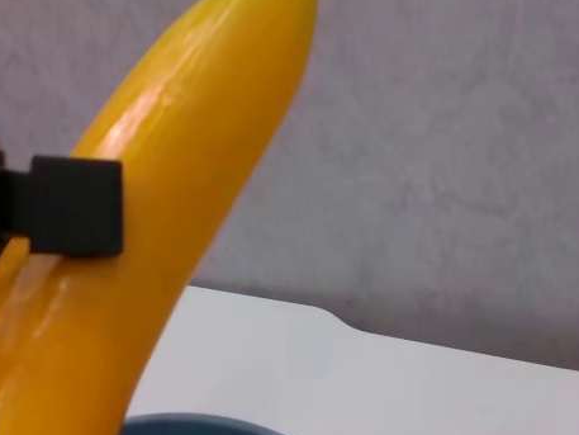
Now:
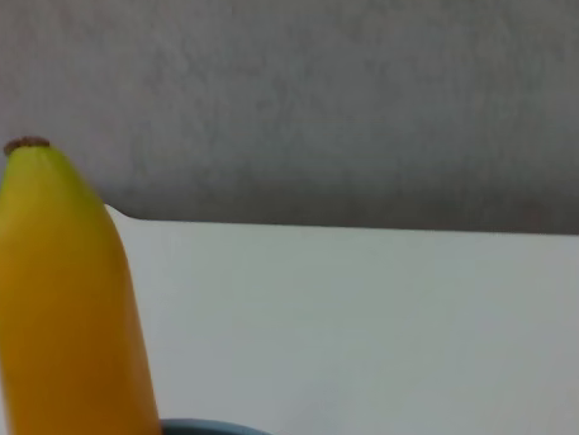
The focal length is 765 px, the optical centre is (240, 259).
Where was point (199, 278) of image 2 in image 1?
[427, 396]
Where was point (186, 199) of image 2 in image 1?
[406, 317]
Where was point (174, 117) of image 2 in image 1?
[410, 241]
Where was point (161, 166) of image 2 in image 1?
[387, 284]
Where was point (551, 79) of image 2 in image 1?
out of view
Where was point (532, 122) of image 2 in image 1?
out of view
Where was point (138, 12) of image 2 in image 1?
[395, 147]
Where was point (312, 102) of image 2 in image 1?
[556, 244]
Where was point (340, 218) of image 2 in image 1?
[567, 358]
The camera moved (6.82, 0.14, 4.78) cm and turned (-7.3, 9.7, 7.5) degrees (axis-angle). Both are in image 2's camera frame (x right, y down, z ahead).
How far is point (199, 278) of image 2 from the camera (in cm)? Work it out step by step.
Same point in image 1: (427, 396)
Lens distortion: small
Without the rotation = (427, 396) rotated by (7.3, -9.7, -7.5) degrees = (302, 279)
Shift in x = 302 − 199 = 103 px
Pixels from centre = 302 − 240 = 62 px
Depth = (focal length × move right − pixels from centre × move ahead) ÷ shift = (765 × 6.82 − 62 × 4.78) ÷ 103 = (5217.3 − 296.36) ÷ 103 = 4920.94 ÷ 103 = 47.8 cm
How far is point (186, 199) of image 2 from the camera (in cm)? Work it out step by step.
Same point in image 1: (406, 317)
Lens distortion: small
Without the rotation = (406, 317) rotated by (7.3, -9.7, -7.5) degrees = (274, 206)
Shift in x = 274 − 186 = 88 px
Pixels from centre = 274 − 240 = 34 px
Depth = (focal length × move right − pixels from centre × move ahead) ÷ shift = (765 × 6.82 − 34 × 4.78) ÷ 88 = (5217.3 − 162.52) ÷ 88 = 5054.78 ÷ 88 = 57.4 cm
